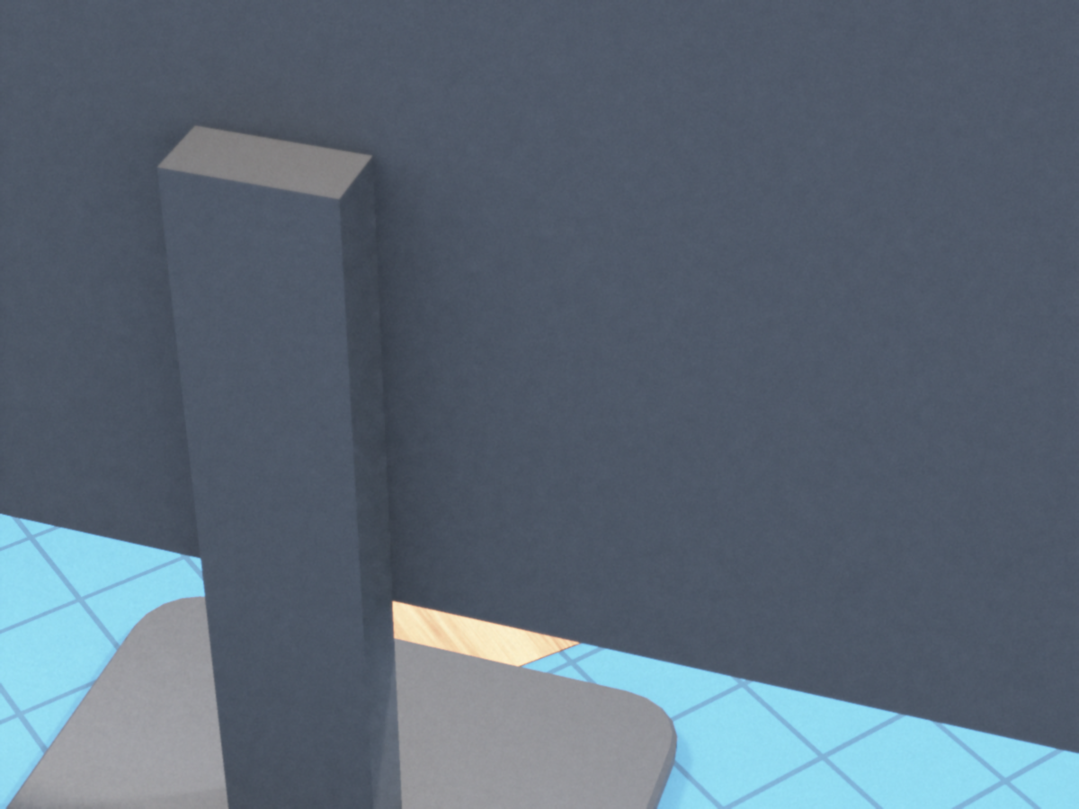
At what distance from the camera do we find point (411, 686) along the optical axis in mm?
847

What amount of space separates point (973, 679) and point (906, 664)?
0.067 ft

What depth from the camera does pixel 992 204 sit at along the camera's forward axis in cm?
58.2

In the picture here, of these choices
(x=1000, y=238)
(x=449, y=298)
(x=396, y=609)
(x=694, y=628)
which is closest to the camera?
(x=1000, y=238)

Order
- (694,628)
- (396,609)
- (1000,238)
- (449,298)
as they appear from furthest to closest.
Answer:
(396,609)
(694,628)
(449,298)
(1000,238)

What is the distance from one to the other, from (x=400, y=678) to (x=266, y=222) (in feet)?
0.900

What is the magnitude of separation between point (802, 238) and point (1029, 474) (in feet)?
0.310

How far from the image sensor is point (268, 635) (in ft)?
2.369

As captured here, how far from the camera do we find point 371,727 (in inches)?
28.96

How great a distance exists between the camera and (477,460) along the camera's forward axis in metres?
0.687

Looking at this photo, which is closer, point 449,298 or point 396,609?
point 449,298

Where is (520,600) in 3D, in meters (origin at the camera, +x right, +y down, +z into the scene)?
(-0.006, 0.063, 0.715)

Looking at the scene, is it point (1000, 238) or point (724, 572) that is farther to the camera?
point (724, 572)

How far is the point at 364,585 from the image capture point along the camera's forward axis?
2.296ft

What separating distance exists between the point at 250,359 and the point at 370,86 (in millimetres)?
91

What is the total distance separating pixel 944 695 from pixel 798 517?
7.6 cm

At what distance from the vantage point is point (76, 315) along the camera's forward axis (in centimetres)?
70.5

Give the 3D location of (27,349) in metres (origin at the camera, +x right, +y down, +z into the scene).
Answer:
(-0.165, -0.018, 0.720)

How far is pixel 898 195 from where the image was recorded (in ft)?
1.931

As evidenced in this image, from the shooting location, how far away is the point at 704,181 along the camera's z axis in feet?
1.984

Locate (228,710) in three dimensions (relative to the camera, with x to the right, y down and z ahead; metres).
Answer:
(-0.104, 0.103, 0.749)

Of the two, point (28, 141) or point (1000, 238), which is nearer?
point (1000, 238)

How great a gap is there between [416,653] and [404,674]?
0.041 ft
